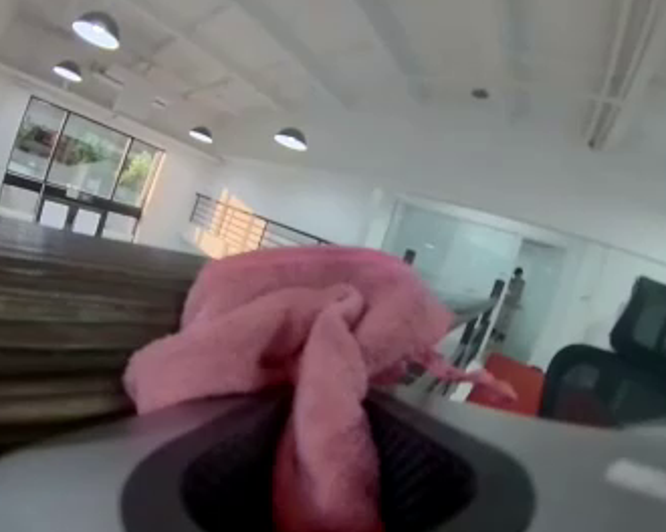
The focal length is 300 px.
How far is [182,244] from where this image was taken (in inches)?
301.83

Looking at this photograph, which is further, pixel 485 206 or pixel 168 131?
pixel 168 131

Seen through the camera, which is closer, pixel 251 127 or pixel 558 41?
pixel 558 41

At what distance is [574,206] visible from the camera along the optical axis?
353.1 centimetres

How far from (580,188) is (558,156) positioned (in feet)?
1.798

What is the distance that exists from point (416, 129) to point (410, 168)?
658 mm

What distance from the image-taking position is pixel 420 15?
263.0 centimetres

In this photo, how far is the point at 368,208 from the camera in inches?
205.52

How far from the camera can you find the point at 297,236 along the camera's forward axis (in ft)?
19.503

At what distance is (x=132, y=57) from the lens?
4.521 m

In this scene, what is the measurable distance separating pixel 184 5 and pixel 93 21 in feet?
6.505

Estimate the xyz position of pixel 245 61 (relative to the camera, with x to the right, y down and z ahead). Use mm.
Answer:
(-1501, -3542, 4413)

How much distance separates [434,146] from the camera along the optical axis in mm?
4463

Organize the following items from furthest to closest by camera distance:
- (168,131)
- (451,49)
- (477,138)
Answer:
1. (168,131)
2. (477,138)
3. (451,49)

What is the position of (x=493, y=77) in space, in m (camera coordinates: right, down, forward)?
(2.124, -2.376, 3.246)

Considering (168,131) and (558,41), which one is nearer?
(558,41)

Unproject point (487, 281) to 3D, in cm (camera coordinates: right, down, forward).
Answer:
(296.3, 33.2, 556.1)

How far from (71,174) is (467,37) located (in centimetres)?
780.9

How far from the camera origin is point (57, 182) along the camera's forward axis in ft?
16.333

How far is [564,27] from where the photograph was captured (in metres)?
1.984

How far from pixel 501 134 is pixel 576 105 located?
114.7cm

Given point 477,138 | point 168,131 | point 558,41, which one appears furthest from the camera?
point 168,131

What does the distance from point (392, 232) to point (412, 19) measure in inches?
168.70
